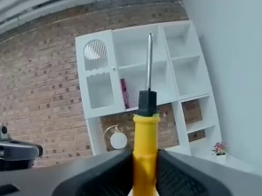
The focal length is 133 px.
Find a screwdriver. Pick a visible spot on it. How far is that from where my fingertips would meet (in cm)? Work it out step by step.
Where the fingertips would meet: at (140, 149), depth: about 10.7 cm
Screwdriver: at (143, 162), depth: about 9.7 cm
Ahead = object depth - fingertip depth = 9.7 - 10.7 = -1.0 cm
Right of the fingertips: about 0.3 cm
Down from the fingertips: about 0.7 cm
Distance = sqrt(ahead^2 + right^2 + down^2) = sqrt((-1.0)^2 + 0.3^2 + 0.7^2) = 1.3 cm
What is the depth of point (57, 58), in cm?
130.3
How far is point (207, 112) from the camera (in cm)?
113.2
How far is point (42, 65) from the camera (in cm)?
127.7
